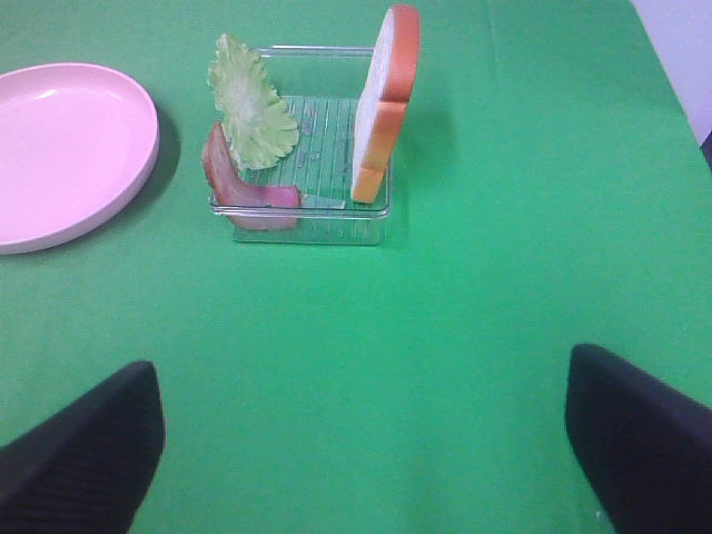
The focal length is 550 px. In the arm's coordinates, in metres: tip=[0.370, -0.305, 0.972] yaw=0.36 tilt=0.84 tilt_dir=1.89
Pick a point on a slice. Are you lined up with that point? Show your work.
Slice: at (384, 99)
Spot straight below the gripper: (330, 485)
Error right in the picture ≈ 0.029 m
Error up in the picture ≈ 0.217 m
Picture right, in the arm's axes = (cos(yaw), sin(yaw)) = (cos(0.36), sin(0.36)) = (0.936, 0.352)
Picture up, in the arm's axes = (-sin(yaw), cos(yaw)) = (-0.352, 0.936)
Move = error right × picture right + error up × picture up = 0.029 × (0.936, 0.352) + 0.217 × (-0.352, 0.936) = (-0.049, 0.213) m
New position = tip + move = (0.370, -0.305) + (-0.049, 0.213) = (0.321, -0.092) m
Length of the move = √((-0.049)² + 0.213²) = 0.219 m
Lined up (within 0.02 m)? 0.219 ≥ 0.02, so no
